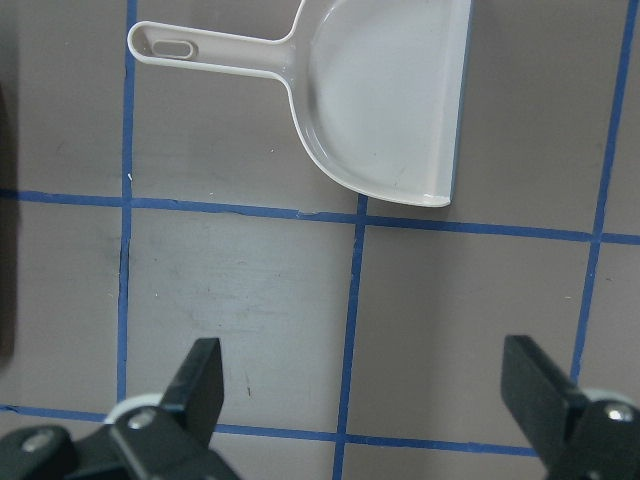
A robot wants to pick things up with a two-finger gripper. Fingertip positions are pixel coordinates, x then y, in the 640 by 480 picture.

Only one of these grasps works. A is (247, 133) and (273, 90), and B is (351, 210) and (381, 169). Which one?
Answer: B

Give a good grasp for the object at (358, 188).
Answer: [[345, 199], [361, 170]]

